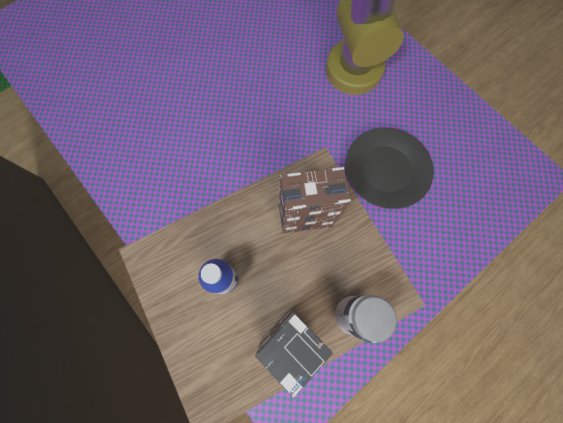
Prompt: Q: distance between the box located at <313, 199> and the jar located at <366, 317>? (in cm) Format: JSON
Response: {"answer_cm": 19}

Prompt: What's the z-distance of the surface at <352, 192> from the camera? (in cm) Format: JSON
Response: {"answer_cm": 68}

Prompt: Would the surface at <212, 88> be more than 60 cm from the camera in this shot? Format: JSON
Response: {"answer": true}

